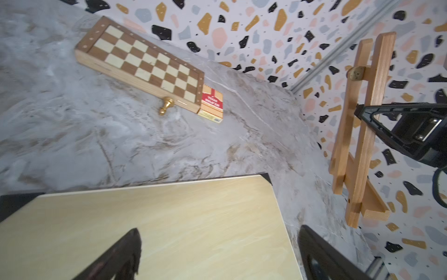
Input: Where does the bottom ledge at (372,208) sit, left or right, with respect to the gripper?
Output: right
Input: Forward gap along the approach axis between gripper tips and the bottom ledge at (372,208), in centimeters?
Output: 11.3
